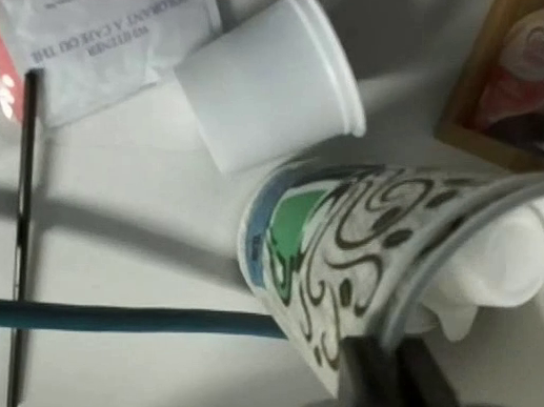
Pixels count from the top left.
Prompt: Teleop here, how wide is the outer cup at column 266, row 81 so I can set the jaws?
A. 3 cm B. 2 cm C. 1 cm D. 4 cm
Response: D

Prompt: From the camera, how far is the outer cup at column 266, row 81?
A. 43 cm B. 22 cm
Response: B

